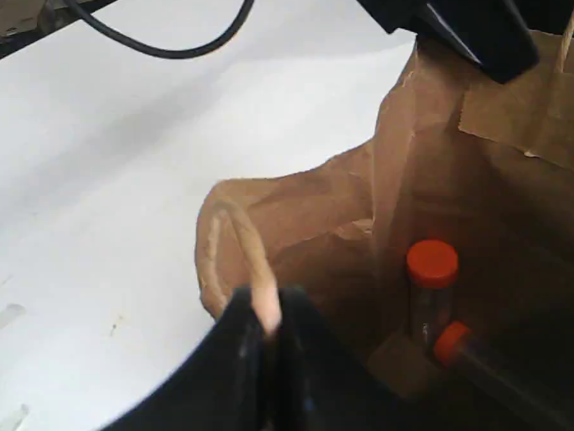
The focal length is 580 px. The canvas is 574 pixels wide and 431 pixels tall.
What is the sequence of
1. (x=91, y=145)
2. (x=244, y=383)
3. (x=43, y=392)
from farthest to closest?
1. (x=91, y=145)
2. (x=43, y=392)
3. (x=244, y=383)

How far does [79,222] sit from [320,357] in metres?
0.576

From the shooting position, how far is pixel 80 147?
0.694 m

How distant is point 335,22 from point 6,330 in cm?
52.4

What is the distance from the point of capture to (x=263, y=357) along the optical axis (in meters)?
0.100

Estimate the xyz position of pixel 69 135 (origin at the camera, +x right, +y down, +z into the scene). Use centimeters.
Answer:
(-27.0, -9.9, 71.3)

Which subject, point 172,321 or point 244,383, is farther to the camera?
point 172,321

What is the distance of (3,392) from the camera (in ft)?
1.673

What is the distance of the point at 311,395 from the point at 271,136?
0.575 m

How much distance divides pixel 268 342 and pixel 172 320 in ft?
1.427

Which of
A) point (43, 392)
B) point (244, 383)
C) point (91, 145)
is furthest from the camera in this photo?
point (91, 145)

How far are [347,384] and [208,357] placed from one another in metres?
0.021

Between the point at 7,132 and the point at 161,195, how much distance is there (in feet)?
0.898

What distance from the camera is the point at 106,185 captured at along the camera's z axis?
0.646m

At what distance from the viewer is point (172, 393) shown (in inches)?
2.96

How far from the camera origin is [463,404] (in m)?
0.375

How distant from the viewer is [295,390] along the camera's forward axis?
0.272 feet

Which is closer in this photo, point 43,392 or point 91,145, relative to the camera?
point 43,392

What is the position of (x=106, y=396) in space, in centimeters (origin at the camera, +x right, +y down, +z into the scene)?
(-14.9, 14.9, 48.8)

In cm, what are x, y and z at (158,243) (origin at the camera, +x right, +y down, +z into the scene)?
(-12.8, 2.8, 57.7)

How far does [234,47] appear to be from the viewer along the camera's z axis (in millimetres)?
759

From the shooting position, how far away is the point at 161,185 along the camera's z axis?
2.059 ft

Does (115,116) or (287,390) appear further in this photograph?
(115,116)
